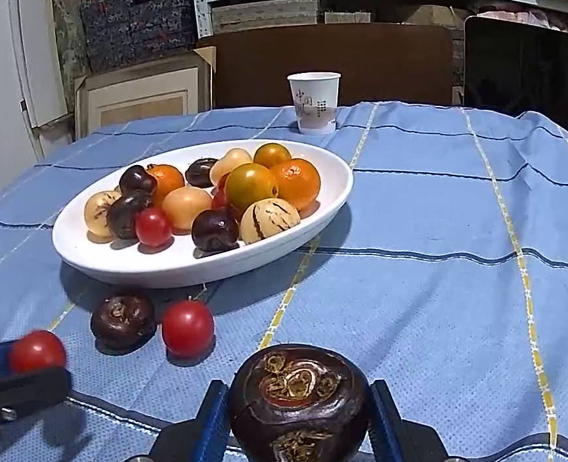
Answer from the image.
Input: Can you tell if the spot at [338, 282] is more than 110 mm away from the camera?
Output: yes
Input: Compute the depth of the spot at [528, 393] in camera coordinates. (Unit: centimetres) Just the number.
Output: 16.3
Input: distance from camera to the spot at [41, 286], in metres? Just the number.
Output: 0.296
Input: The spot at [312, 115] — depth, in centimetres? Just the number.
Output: 54.9
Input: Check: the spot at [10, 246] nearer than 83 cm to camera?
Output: yes
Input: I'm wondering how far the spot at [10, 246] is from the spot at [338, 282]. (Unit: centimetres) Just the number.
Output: 35.6
